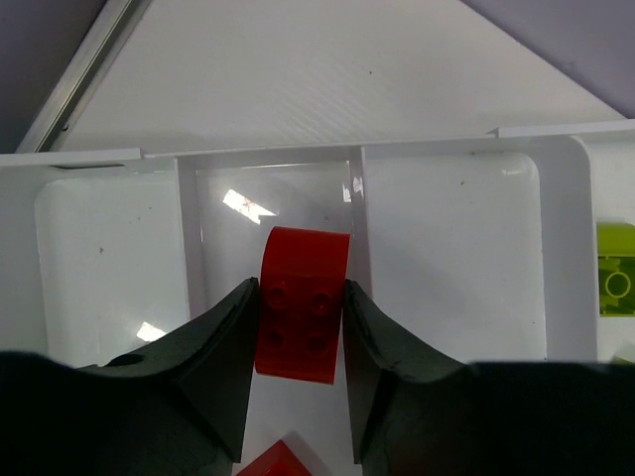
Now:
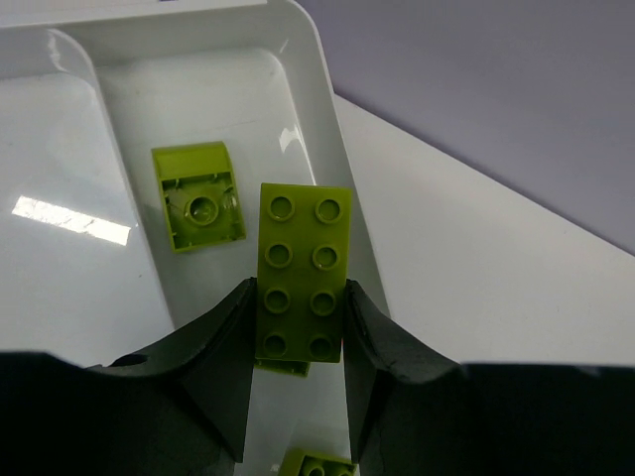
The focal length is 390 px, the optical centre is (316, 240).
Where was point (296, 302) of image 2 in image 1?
moved
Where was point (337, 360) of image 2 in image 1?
moved
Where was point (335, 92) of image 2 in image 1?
out of view
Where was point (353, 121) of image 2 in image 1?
out of view
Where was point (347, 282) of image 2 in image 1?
on the gripper
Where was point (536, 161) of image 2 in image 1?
out of view
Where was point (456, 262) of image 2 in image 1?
out of view
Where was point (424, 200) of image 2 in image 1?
out of view
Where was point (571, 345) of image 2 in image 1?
out of view
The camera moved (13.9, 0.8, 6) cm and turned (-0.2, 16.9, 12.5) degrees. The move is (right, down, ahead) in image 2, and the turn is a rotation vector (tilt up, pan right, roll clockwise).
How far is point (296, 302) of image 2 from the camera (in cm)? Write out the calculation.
Match in image 1: it moved, so can't triangulate
Depth: about 13.7 cm
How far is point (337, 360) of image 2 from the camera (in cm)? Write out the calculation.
Match in image 1: it moved, so can't triangulate
Depth: about 13.9 cm
